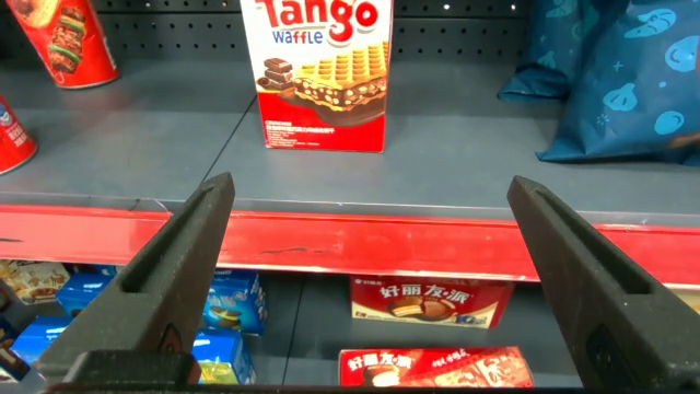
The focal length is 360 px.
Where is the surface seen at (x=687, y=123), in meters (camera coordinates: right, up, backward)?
(0.224, 0.048, -0.235)

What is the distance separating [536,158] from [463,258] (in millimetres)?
115

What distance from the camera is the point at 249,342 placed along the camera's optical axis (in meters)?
0.612

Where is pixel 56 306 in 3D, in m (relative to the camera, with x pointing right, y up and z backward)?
(-0.539, -0.204, -0.653)

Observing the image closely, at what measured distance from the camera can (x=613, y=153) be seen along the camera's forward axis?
0.854ft

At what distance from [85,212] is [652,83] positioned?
0.397 meters

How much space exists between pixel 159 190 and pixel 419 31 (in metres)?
0.378

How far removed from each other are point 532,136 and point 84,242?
1.222 ft

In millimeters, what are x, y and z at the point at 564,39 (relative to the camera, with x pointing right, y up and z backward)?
(200, 145, -329)

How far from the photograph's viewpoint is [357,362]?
0.490m

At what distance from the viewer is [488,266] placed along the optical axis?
0.245 metres

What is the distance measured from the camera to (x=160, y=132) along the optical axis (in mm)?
334

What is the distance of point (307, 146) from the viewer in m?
0.309

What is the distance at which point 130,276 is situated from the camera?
78 mm

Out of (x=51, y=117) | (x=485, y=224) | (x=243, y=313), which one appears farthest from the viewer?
(x=243, y=313)

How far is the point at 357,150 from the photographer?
0.308 meters

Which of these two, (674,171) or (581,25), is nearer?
(674,171)

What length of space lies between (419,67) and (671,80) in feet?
0.929

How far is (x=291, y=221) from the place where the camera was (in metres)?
0.244

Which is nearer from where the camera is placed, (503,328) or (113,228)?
(113,228)

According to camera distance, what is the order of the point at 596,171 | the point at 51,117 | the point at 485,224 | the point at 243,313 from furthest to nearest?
the point at 243,313
the point at 51,117
the point at 596,171
the point at 485,224

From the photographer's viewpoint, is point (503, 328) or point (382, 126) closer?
point (382, 126)

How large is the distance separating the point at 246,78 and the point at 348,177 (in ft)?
0.809
